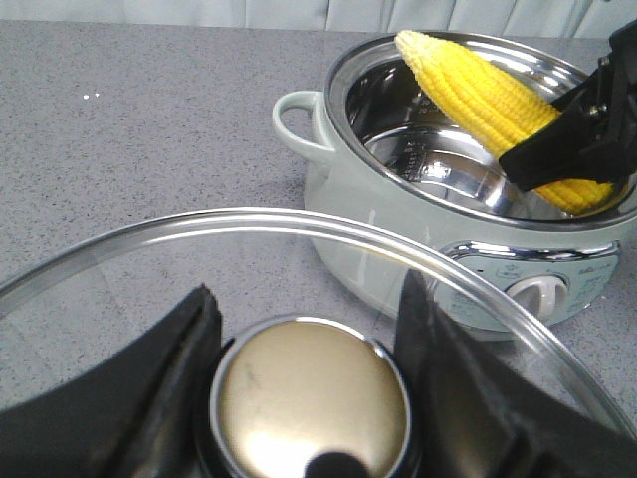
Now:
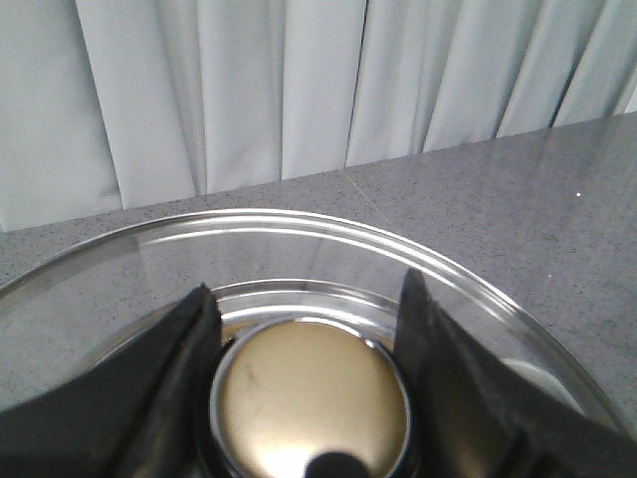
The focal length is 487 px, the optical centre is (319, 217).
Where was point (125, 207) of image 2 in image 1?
[327, 29]
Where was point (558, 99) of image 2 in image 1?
out of view
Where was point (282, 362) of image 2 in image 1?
moved
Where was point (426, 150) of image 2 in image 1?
[576, 35]
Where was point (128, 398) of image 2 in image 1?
on the gripper
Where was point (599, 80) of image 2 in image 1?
out of view
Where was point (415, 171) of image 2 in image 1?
[563, 48]
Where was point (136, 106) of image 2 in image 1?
out of view
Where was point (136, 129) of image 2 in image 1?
out of view
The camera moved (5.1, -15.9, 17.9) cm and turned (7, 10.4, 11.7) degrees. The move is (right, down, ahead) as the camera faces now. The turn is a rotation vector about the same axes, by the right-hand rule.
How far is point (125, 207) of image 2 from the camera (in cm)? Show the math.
Same point in image 1: (327, 29)
Lens distortion: small
Corrected for the turn = (327, 29) rotated by (-7, -10.4, -11.7) degrees = (208, 102)
Shift in y = 102 - 207 = -105 px
Pixels from centre = 102 - 217 = -115 px
Depth = (focal length * move down - pixels from centre * move ahead) / shift = (487 * (-15.9) - (-115) * 17.9) / (-105) = (-7743.3 - (-2058.5)) / (-105) = -5684.8 / (-105) = 54.1 cm
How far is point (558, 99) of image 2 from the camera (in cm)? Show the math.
Same point in image 1: out of view, so can't triangulate
Depth by eye ≈ 77.7 cm
